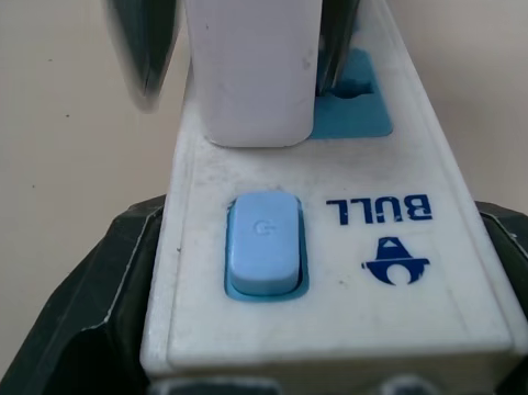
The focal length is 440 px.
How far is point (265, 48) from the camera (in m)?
0.072
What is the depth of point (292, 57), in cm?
7.4
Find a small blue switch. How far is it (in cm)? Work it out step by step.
Position in the image: (264, 259)
Opposite edges: (228, 243), (299, 243)
Span in pixels = 299 − 228 = 71 px
Real span ≈ 1.1 cm
Distance from the camera = focal length × real span / span in pixels = 440 × 1.1 / 71 = 6.8 cm
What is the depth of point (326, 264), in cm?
6.8
